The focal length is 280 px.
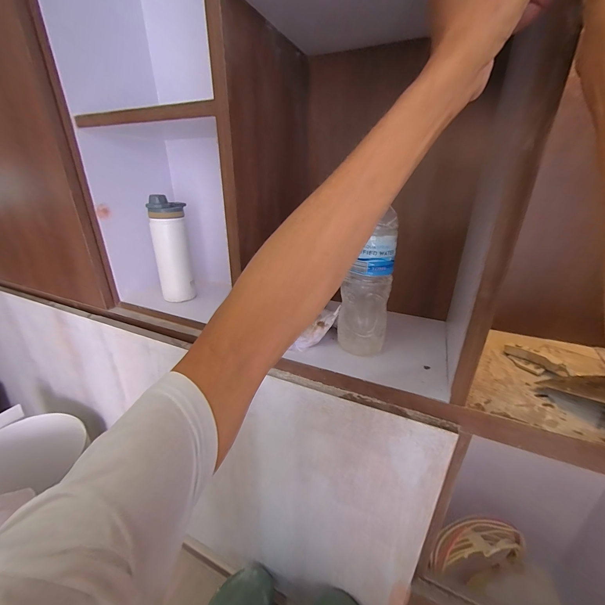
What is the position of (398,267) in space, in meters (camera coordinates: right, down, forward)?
(0.191, -0.069, 0.568)

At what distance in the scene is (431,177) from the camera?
1.655 feet

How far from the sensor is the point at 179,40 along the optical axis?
0.63m

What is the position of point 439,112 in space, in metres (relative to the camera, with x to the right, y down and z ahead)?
(0.099, -0.137, 0.206)

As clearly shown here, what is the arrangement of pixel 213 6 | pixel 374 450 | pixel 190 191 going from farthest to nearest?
pixel 190 191 → pixel 374 450 → pixel 213 6

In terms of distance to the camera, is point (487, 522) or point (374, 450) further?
point (487, 522)

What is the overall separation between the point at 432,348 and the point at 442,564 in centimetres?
43.7

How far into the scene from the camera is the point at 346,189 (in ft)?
0.69

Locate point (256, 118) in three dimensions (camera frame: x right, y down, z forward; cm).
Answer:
(-6.5, -26.2, 40.4)

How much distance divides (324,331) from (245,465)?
1.141 ft

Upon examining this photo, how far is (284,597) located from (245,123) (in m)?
1.08

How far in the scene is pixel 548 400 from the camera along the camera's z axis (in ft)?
1.21

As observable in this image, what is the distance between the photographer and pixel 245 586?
2.055 ft

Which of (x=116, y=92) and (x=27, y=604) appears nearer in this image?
(x=27, y=604)

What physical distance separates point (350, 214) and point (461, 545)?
0.69 m

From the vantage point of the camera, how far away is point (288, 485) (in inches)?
21.48

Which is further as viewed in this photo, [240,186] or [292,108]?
[292,108]

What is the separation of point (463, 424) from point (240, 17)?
0.57 meters

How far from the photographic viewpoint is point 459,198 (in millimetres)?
500

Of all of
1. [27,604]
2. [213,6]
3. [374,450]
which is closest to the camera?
[27,604]

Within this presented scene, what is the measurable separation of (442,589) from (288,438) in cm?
37.7

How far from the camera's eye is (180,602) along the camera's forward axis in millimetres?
721

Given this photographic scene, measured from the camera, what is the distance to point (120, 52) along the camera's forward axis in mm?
635
